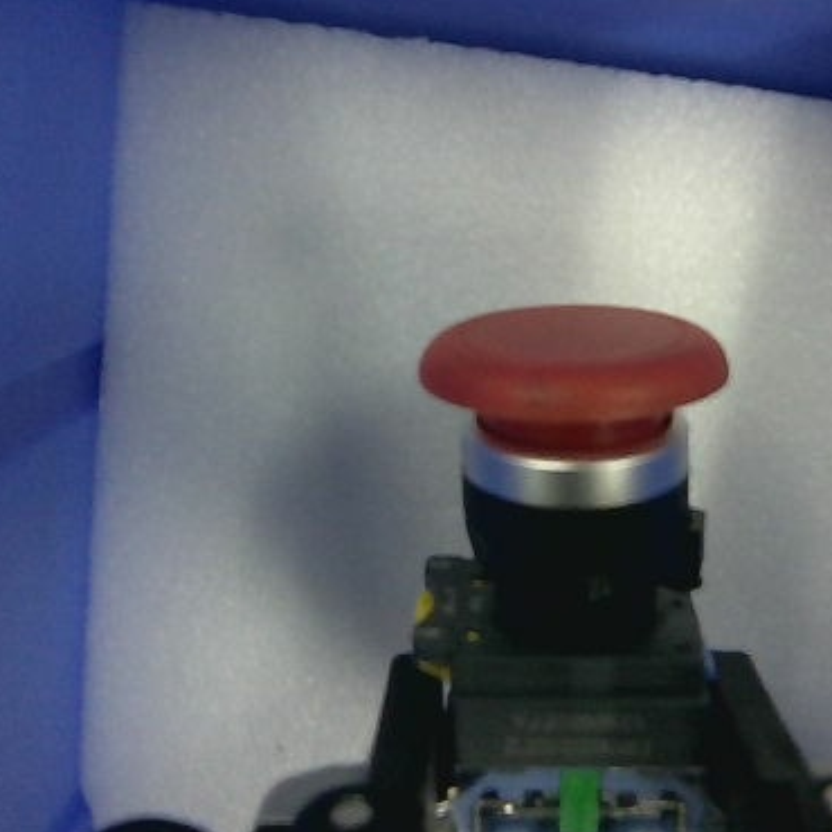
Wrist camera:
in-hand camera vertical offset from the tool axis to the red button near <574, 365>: Up 5.8 cm.
